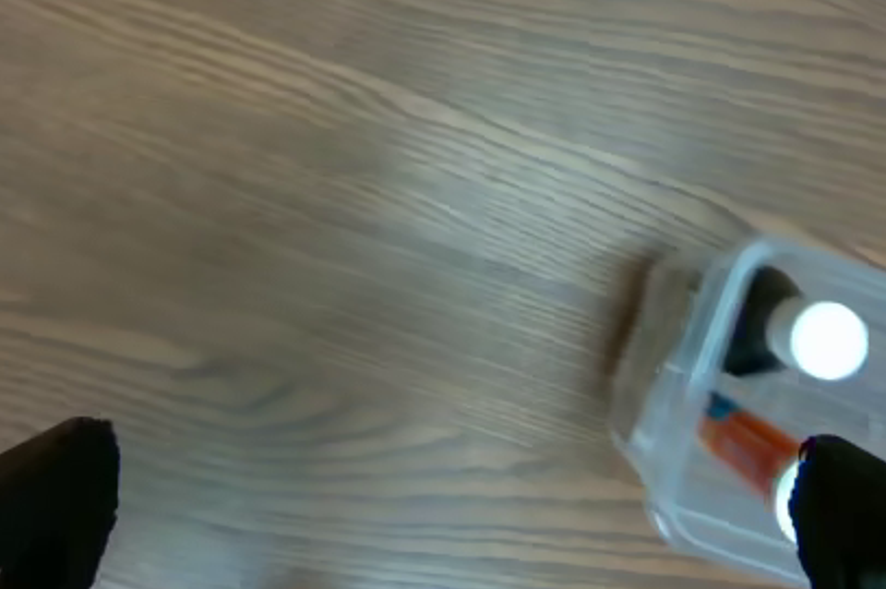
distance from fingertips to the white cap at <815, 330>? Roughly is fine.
22 centimetres
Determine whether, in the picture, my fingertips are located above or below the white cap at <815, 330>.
below
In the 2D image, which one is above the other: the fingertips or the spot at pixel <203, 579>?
the fingertips
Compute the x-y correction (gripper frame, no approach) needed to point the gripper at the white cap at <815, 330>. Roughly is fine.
right: 14 centimetres and down: 9 centimetres
